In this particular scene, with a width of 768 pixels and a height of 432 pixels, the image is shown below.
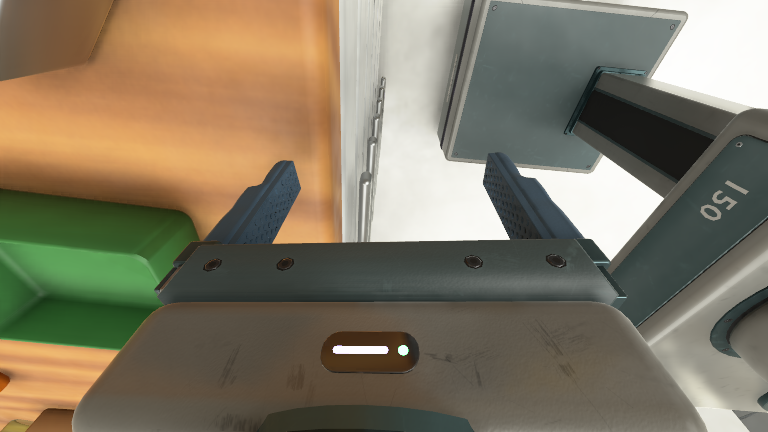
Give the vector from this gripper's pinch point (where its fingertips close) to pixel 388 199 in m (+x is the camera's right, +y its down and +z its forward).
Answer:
(0.018, -0.051, 1.120)

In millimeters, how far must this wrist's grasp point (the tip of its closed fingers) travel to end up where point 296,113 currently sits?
65

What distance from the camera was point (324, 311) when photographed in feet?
0.200

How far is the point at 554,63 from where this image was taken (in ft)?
2.307

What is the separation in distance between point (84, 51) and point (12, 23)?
0.042 m

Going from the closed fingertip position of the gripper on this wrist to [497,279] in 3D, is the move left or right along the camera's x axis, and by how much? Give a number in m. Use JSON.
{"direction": "right", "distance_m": 0.024}

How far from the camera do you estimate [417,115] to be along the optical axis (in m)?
1.041

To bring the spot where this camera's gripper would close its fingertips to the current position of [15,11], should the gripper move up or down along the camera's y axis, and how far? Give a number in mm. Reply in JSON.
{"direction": "up", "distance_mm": 48}

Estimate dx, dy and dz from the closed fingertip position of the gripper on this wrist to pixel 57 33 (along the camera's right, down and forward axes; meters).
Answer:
(-0.146, -0.054, -0.043)

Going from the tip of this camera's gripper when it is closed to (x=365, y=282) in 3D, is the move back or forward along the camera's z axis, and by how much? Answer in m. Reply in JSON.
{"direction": "back", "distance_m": 0.094}

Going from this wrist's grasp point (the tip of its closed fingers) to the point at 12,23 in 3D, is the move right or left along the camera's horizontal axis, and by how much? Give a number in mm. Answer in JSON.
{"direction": "left", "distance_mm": 141}

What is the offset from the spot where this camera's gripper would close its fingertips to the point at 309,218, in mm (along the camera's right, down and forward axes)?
(-61, 28, 49)

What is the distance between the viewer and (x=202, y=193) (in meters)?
0.200

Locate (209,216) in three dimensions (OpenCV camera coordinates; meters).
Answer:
(-0.137, 0.000, 0.214)

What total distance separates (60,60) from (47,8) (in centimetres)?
3.4

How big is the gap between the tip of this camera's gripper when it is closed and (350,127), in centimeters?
17.4

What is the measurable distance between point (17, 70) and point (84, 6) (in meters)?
0.040

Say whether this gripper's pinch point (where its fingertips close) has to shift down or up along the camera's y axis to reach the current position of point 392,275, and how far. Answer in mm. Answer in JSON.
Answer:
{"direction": "down", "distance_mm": 41}

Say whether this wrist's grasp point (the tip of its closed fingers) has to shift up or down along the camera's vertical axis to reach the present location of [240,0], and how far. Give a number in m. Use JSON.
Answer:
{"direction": "up", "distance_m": 0.077}

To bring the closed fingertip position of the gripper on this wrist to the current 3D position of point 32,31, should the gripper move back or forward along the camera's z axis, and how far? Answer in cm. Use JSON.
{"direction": "back", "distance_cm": 5.2}
